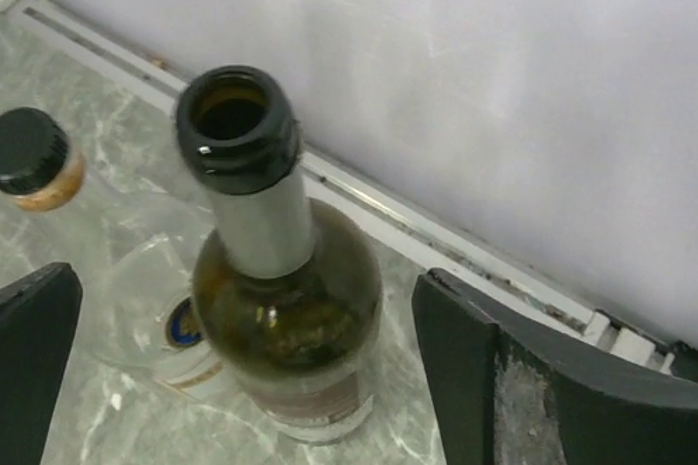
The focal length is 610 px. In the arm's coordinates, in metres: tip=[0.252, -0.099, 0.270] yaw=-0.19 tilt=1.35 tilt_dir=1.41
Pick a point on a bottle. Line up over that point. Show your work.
Bottle: pixel (285, 273)
Where the gripper would land: (277, 343)
Offset right in the picture ≈ 0.005 m
Offset up in the picture ≈ 0.017 m
Picture right, in the arm's axes = (cos(yaw), sin(yaw)) = (cos(-0.19), sin(-0.19)) = (0.982, -0.189)
Picture up, in the arm's axes = (-sin(yaw), cos(yaw)) = (0.189, 0.982)
Move = offset right * picture right + offset up * picture up = 0.005 * (0.982, -0.189) + 0.017 * (0.189, 0.982) = (0.008, 0.016) m
New position = tip + move = (0.252, -0.099) + (0.008, 0.016) = (0.260, -0.083) m
Distance to move = sqrt(0.008^2 + 0.016^2) = 0.018 m
Lined up to begin with (within 0.02 m)? 0.018 < 0.02, so yes
